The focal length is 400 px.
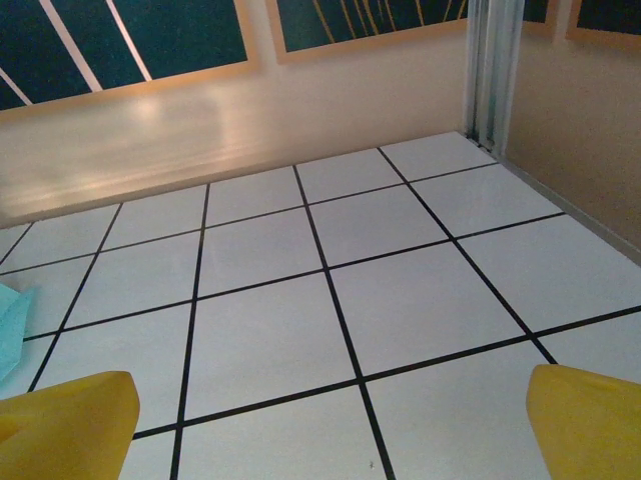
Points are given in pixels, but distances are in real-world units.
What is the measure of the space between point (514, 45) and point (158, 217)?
0.42 metres

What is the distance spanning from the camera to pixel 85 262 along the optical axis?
358mm

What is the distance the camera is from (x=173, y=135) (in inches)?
17.81

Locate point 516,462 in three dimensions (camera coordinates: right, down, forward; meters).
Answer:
(0.086, 0.096, 0.172)

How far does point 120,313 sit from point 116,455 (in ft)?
0.76

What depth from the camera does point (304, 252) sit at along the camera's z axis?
0.32 meters

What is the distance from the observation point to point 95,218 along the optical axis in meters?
0.42

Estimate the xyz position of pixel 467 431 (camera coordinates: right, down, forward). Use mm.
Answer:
(70, 89, 186)

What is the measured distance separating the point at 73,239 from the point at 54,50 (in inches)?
7.52

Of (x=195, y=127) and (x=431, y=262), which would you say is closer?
(x=431, y=262)

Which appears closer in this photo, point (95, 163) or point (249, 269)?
point (249, 269)

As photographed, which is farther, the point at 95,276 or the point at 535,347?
the point at 95,276

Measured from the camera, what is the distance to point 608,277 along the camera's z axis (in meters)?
0.25

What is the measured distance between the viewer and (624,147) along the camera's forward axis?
315 millimetres

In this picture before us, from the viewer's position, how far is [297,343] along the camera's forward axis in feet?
0.81

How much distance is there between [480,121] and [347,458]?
42.7 centimetres

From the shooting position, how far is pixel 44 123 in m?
0.42
